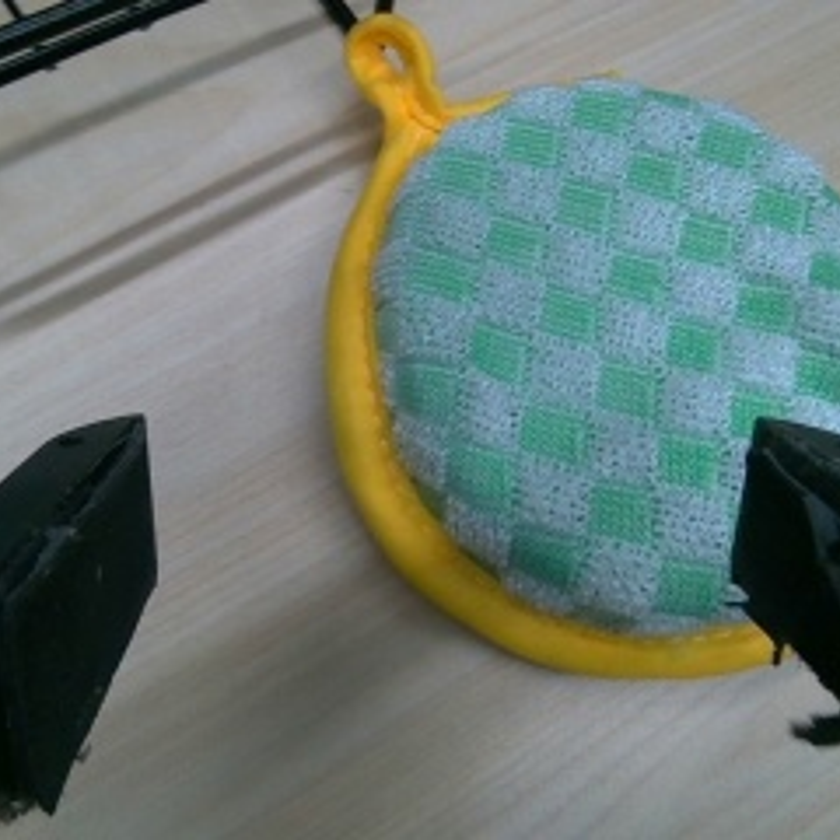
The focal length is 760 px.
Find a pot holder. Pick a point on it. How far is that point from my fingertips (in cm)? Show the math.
Where the fingertips would meet: pixel (442, 470), depth ≈ 11.4 cm
Pot holder: pixel (617, 288), depth ≈ 13.6 cm
Ahead = object depth − fingertip depth = 13.6 − 11.4 = 2.2 cm
Right of the fingertips ≈ 3.3 cm
Down from the fingertips ≈ -3.1 cm
Straight-line distance = √(ahead² + right² + down²) = √(2.2² + 3.3² + (-3.1)²) = 5.0 cm
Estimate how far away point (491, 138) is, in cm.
14.4
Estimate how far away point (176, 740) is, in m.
0.133
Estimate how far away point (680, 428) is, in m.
0.129
